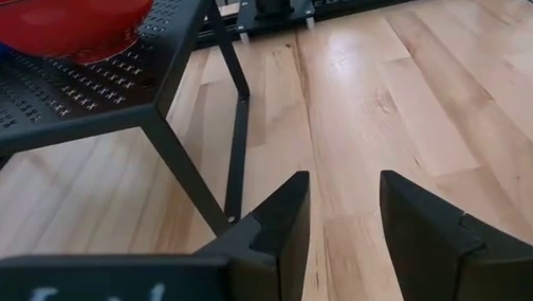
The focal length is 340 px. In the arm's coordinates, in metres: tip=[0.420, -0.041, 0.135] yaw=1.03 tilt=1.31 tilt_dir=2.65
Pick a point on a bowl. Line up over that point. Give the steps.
Bowl: at (76, 21)
Where the gripper would land: below the picture
Offset right in the picture ≈ -0.146 m
Offset up in the picture ≈ 0.121 m
Picture right, in the arm's axes = (cos(yaw), sin(yaw)) = (cos(1.03), sin(1.03)) = (0.515, 0.857)
Picture up, in the arm's axes = (-sin(yaw), cos(yaw)) = (-0.857, 0.515)
Move = offset right × picture right + offset up × picture up = -0.146 × (0.515, 0.857) + 0.121 × (-0.857, 0.515) = (-0.179, -0.063) m
New position = tip + move = (0.420, -0.041) + (-0.179, -0.063) = (0.241, -0.104) m
Length of the move = √((-0.179)² + (-0.063)²) = 0.190 m
Lined up before moving (within 0.02 m)? 0.190 ≥ 0.02, so no
